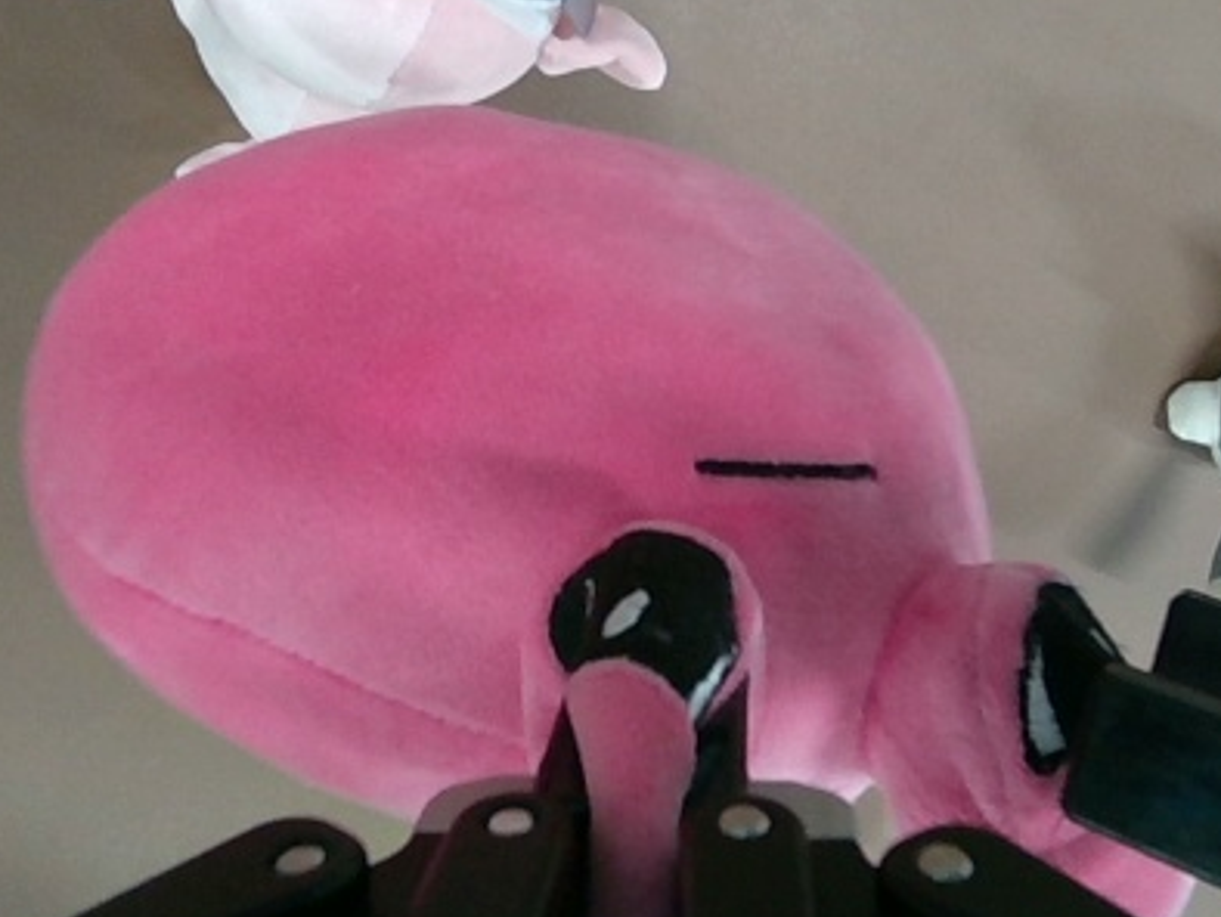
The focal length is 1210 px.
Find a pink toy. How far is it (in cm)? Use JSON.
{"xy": [388, 373], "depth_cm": 18.8}
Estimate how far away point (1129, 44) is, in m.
0.628
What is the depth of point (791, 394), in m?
0.192
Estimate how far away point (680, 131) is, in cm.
53.7
